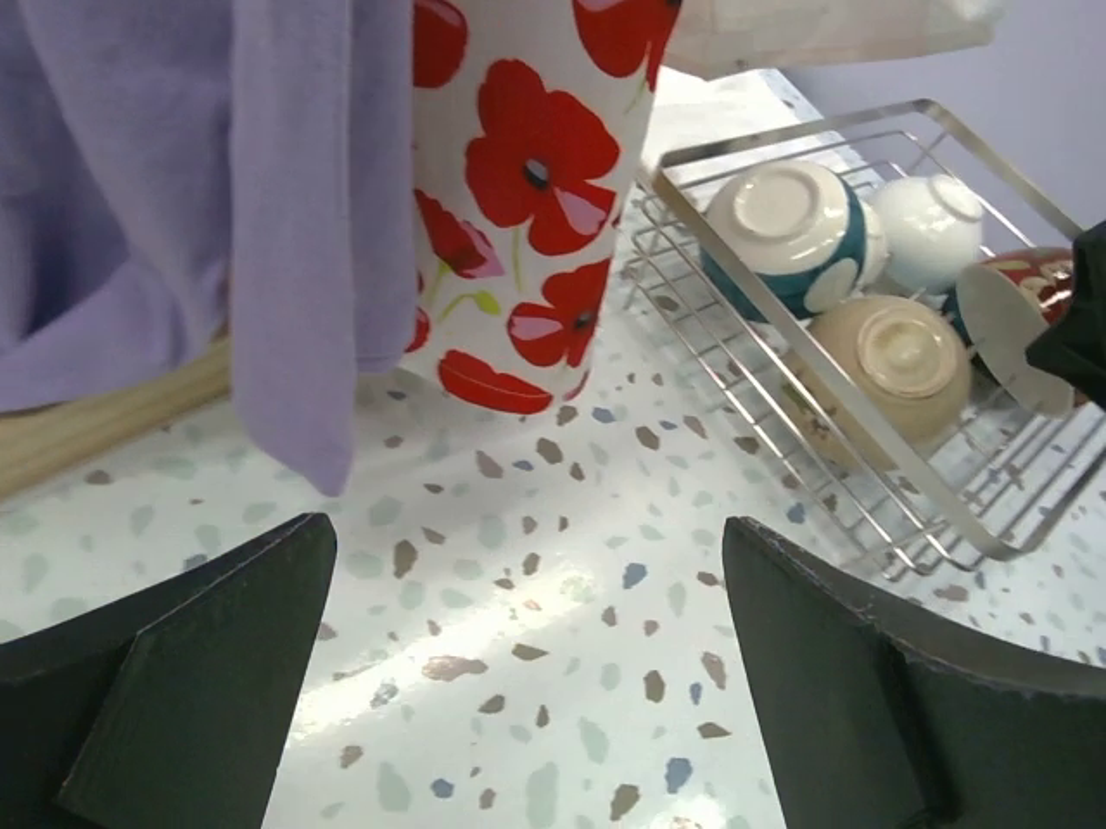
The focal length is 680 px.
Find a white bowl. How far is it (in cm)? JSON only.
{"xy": [930, 216], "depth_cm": 56.8}
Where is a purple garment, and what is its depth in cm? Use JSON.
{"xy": [178, 154], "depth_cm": 19.2}
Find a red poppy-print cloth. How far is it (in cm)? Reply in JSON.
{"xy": [531, 87], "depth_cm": 20.7}
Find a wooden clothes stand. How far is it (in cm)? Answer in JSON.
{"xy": [44, 441], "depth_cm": 28.6}
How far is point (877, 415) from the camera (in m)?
0.35
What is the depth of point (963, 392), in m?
0.40
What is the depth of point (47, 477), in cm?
30.6
